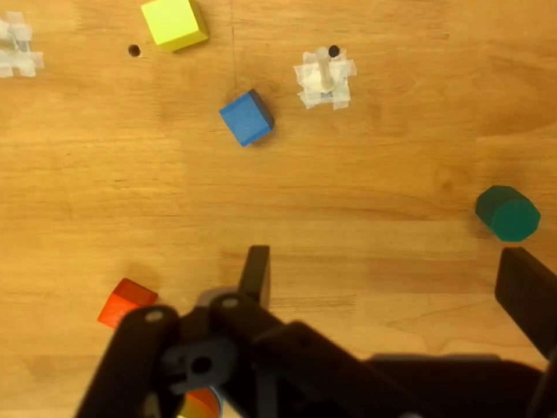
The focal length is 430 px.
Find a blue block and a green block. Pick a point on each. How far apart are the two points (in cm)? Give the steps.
Blue block: at (247, 118), depth: about 33.1 cm
Green block: at (507, 212), depth: about 34.2 cm
Difference in the image plane: about 22.0 cm
Depth difference = 34.2 - 33.1 = 1.1 cm
Distance = sqrt(difference in the image plane^2 + depth difference^2) = sqrt(22.0^2 + 1.1^2) = 22.0 cm
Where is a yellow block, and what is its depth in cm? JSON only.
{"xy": [175, 21], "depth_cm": 30.8}
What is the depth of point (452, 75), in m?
0.344
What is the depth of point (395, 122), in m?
0.358
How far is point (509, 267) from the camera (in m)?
0.153
